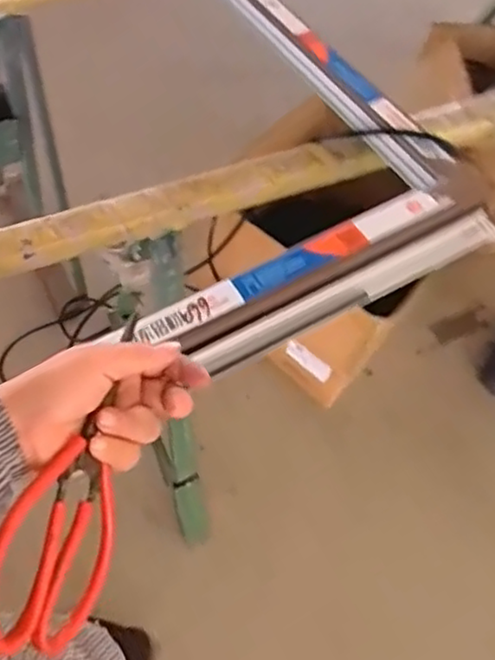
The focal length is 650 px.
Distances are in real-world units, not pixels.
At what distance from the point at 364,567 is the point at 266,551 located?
0.705 feet

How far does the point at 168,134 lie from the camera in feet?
7.221

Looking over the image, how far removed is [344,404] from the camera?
176.4 centimetres

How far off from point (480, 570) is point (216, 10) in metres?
1.590

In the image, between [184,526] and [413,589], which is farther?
[413,589]

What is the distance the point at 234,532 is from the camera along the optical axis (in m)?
1.709

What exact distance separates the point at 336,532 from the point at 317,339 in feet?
1.444

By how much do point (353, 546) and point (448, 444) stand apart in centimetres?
32.5

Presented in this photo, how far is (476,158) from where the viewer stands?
159.4 cm

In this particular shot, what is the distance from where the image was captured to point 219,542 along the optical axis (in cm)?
171.0

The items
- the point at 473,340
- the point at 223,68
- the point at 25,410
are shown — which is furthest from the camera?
the point at 223,68

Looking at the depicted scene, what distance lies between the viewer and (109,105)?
6.841ft

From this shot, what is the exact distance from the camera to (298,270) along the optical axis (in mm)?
692

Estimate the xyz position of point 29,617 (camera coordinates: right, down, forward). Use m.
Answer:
(-0.124, 0.154, 0.390)

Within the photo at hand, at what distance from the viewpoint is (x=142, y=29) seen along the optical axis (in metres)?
1.877

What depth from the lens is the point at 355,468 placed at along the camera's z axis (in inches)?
67.95

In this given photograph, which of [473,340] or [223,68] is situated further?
[223,68]

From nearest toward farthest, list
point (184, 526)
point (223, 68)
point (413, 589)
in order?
point (184, 526)
point (413, 589)
point (223, 68)

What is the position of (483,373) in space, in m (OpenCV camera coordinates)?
(0.560, 0.079, 1.790)

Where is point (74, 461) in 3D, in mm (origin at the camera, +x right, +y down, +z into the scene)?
(-106, 76, 407)

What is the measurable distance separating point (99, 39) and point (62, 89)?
22.4 centimetres

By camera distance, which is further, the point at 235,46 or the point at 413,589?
the point at 235,46

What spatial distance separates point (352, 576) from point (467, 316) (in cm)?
69.4
